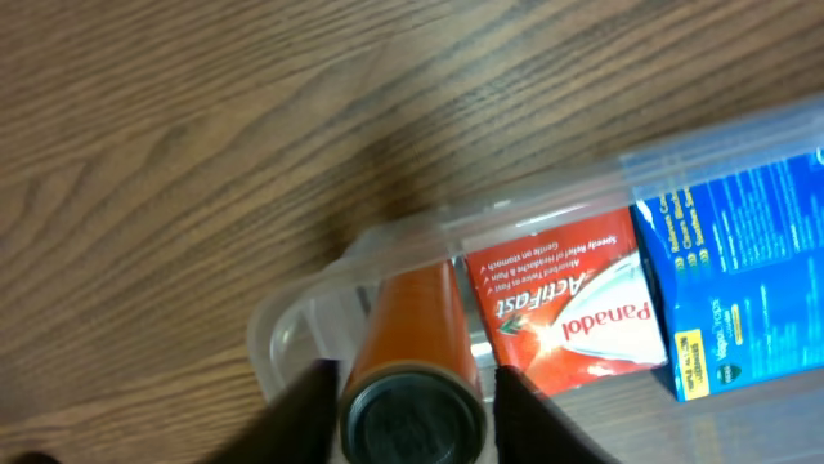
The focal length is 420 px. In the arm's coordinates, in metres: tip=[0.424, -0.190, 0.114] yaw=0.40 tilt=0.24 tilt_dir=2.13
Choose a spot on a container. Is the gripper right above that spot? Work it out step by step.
Container: at (753, 424)
Spot straight below the gripper: (409, 381)
Error right in the image ≈ 0.185 m
Error up in the image ≈ -0.097 m
Image right, in the arm's axes = (cos(yaw), sin(yaw)) = (cos(0.40), sin(0.40)) = (0.921, 0.389)
Image up, in the arm's axes = (-sin(yaw), cos(yaw)) = (-0.389, 0.921)
Move = error right · image right + error up · image up = 0.185 · (0.921, 0.389) + (-0.097) · (-0.389, 0.921) = (0.208, -0.017) m
Goal = tip + move = (0.424, -0.190) + (0.208, -0.017) = (0.632, -0.207) m
Length of the move = √(0.208² + (-0.017)²) = 0.209 m
Lined up (within 0.02 m)? 0.209 ≥ 0.02, so no
